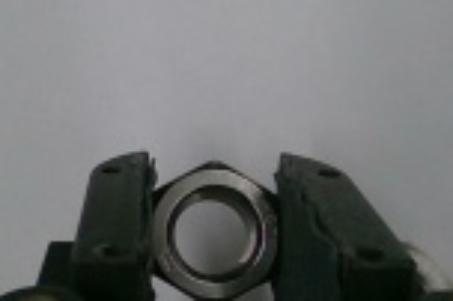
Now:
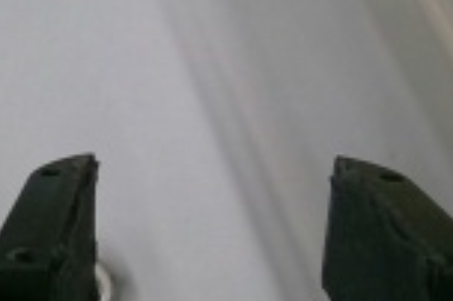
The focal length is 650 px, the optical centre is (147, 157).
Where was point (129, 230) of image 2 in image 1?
out of view
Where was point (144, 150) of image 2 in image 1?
out of view
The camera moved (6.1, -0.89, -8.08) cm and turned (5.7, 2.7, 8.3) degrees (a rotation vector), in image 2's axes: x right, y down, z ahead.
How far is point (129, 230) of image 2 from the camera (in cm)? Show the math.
Same point in image 1: out of view, so can't triangulate
Estimated depth ≈ 20.7 cm
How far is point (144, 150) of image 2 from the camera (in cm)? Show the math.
Same point in image 1: out of view, so can't triangulate
Estimated depth ≈ 21.4 cm
